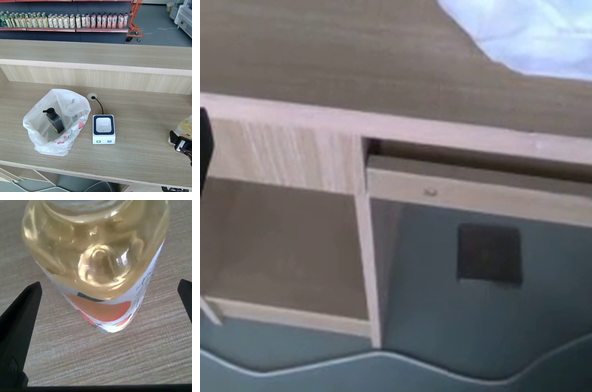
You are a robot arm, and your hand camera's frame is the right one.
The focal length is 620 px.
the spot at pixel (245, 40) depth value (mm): 443
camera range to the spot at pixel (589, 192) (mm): 518
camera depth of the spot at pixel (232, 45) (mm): 440
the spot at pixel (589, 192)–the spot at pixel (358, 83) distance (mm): 223
